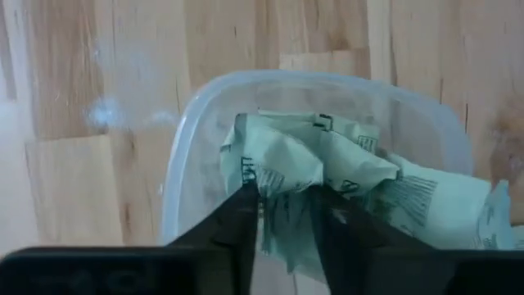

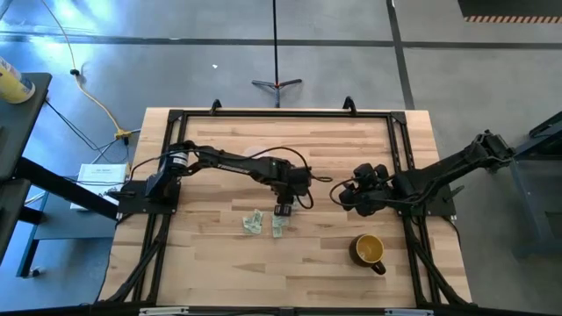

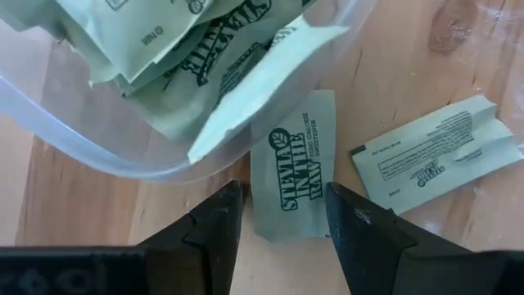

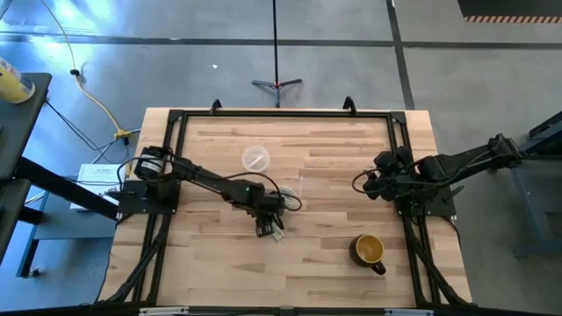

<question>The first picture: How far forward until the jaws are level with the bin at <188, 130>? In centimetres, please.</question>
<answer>3.0</answer>
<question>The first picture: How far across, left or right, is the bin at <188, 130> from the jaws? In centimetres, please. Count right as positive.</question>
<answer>-4.8</answer>
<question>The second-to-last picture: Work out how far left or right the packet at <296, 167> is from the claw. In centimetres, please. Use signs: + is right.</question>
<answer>0.3</answer>
